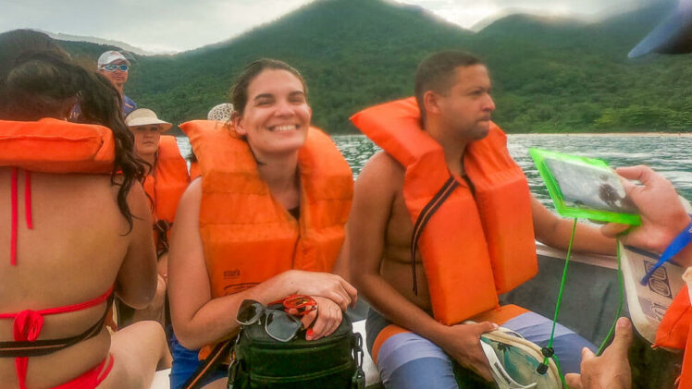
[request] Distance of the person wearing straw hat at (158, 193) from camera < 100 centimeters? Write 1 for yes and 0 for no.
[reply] 0
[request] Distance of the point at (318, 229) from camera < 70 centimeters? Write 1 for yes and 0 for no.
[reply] 0
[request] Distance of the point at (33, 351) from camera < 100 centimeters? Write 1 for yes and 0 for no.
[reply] 1
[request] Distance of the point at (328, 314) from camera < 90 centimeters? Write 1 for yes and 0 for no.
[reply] 1
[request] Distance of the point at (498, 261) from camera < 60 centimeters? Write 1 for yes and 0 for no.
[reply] 0
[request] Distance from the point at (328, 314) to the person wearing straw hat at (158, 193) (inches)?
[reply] 52.5 inches.
